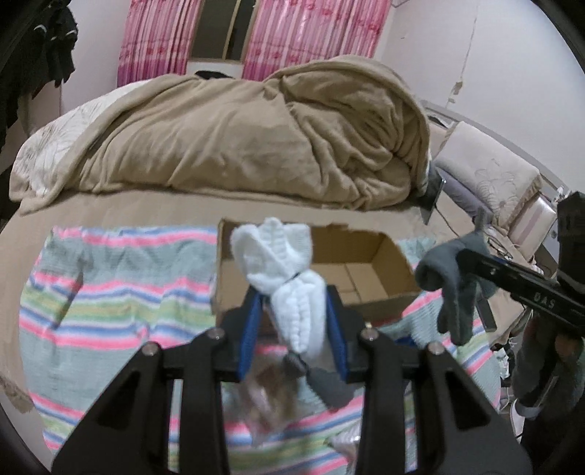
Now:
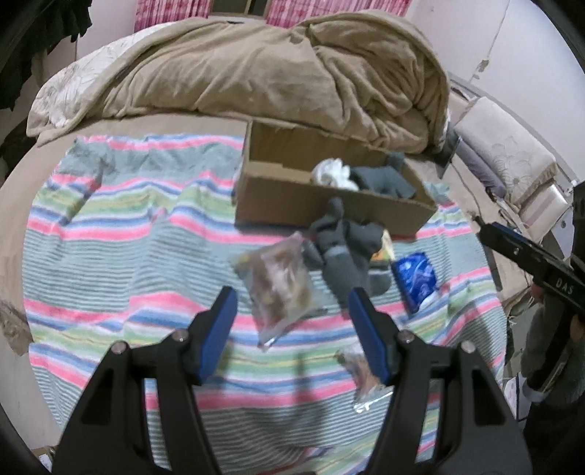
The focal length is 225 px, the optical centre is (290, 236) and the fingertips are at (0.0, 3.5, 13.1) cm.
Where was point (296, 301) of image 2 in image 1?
[281, 415]
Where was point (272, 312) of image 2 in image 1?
[260, 424]
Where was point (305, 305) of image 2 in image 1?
[290, 416]
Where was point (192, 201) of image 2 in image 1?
[173, 317]
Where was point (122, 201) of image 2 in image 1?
[105, 309]
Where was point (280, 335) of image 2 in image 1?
[271, 435]
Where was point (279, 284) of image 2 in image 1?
[263, 404]
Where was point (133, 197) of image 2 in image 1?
[115, 307]
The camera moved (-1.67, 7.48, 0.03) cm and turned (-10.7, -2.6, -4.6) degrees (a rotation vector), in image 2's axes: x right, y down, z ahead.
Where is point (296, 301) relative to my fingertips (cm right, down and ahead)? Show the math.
In image 1: (281, 415)
Lens distortion: too large to triangulate
Depth ≈ 18.5 cm
Right of the camera ≈ 0.5 cm
Down from the camera ≈ 5.5 cm
Offset = (right, down, depth) − fingertips = (0.5, 5.5, 18.5) − (0.0, 3.5, 13.1) = (0.5, 2.0, 5.4) cm
Would the fingertips close on that exact spot? no
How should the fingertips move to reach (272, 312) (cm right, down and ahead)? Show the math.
In image 1: (260, 424)
Lens distortion: too large to triangulate
Depth ≈ 18.1 cm
Right of the camera ≈ -1.6 cm
Down from the camera ≈ 6.4 cm
Offset = (right, down, depth) − fingertips = (-1.6, 6.4, 18.1) − (0.0, 3.5, 13.1) = (-1.6, 2.9, 5.0) cm
Would the fingertips close on that exact spot? no
